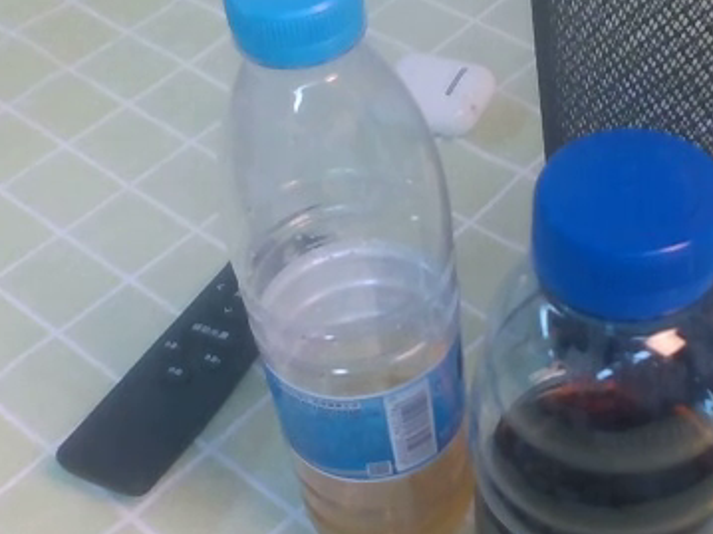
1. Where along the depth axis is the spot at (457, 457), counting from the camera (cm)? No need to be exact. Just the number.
40
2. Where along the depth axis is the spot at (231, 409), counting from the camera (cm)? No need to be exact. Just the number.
49
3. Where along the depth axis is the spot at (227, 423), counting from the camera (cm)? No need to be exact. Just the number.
49
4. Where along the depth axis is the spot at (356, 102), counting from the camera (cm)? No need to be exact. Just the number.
29
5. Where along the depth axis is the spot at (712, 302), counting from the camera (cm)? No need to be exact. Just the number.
27
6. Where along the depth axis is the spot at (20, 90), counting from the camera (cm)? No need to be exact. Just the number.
65
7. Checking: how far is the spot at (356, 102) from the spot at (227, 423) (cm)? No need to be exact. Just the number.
23
